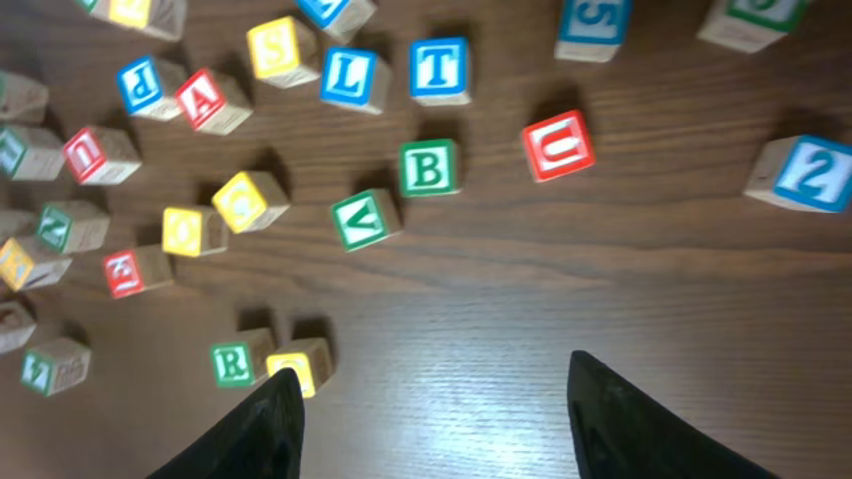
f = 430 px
Q1. If a tape measure were stretched from the yellow block at pixel (241, 205) to the green block at pixel (427, 157), which way would it unroll in the image, right or left?
A1. Right

Q2. Which direction, right or left, is a sideways-moving arm going if it passes over the green block at pixel (427, 157) before the yellow block at pixel (241, 205)?
A2. Left

